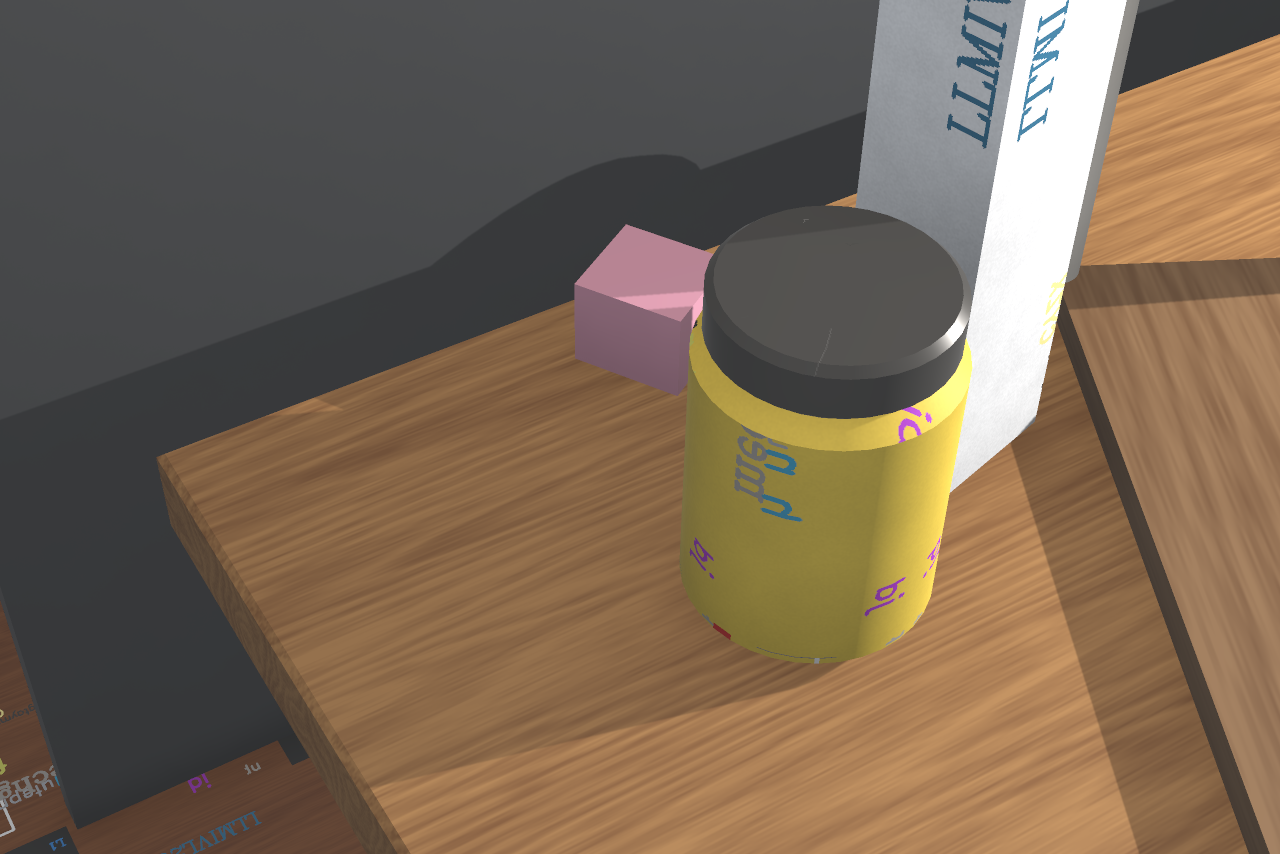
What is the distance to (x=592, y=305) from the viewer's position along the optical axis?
523 millimetres

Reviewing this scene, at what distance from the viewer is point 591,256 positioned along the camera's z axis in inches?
42.42

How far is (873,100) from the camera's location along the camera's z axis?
444mm

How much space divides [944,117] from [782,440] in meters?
0.083

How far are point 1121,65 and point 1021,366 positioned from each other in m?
0.083

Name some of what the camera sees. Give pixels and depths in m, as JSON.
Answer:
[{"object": "jar", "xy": [822, 431], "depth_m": 0.408}]

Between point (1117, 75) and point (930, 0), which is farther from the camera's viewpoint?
point (1117, 75)

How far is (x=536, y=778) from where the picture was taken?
43.8cm

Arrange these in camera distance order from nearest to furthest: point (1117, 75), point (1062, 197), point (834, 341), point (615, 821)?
point (834, 341), point (615, 821), point (1062, 197), point (1117, 75)

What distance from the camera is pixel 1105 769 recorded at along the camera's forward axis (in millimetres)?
443

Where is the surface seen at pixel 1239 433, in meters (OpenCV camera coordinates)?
(0.156, 0.002, 0.508)

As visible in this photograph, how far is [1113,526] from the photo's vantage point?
49.7 cm

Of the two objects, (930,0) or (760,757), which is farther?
(760,757)

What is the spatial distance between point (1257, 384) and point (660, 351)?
160 mm

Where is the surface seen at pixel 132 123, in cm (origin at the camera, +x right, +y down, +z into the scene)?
(-22.6, -13.5, 86.7)

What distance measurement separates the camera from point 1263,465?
1.640 ft

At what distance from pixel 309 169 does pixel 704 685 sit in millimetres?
541

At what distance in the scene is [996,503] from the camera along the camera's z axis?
50.3 cm
